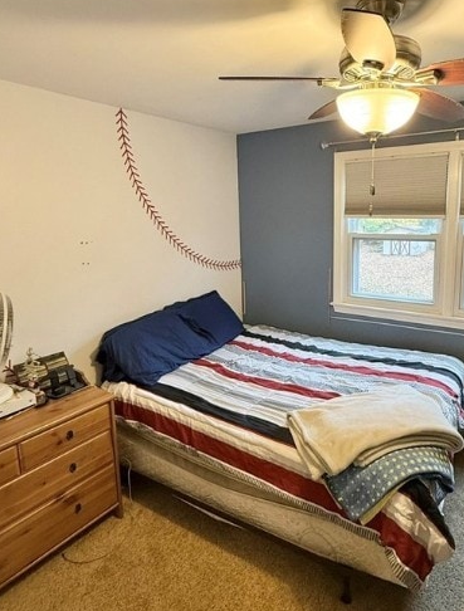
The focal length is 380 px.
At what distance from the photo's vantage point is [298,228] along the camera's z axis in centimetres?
310

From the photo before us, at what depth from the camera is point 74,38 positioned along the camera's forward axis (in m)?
1.54

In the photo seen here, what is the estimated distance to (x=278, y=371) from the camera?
2436 mm

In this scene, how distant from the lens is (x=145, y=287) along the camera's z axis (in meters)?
2.86

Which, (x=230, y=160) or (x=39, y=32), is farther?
(x=230, y=160)

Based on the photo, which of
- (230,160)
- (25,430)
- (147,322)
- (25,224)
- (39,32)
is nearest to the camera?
(39,32)

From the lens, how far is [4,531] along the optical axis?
1.75m

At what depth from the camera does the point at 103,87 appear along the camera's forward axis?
2.12 meters

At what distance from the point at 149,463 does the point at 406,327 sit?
1.94 metres

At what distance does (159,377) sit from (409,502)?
4.97 ft

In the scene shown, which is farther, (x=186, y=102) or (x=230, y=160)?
(x=230, y=160)

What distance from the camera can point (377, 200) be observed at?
2680mm

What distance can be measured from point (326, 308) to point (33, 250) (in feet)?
6.82

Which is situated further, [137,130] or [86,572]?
[137,130]

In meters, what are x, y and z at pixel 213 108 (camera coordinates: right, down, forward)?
(-0.11, -1.31, 2.49)

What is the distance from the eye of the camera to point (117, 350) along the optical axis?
2.49m

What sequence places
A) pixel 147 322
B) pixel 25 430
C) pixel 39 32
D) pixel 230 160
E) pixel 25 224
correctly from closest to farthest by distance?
pixel 39 32 < pixel 25 430 < pixel 25 224 < pixel 147 322 < pixel 230 160

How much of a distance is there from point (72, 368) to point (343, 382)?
4.95ft

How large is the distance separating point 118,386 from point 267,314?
5.06 feet

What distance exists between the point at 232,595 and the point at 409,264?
2.23 m

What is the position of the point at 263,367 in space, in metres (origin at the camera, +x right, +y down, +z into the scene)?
(0.22, 0.39, 2.52)

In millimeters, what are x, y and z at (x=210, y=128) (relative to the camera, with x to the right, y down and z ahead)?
(-155, -1450, 3086)

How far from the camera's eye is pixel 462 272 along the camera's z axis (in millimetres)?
2425
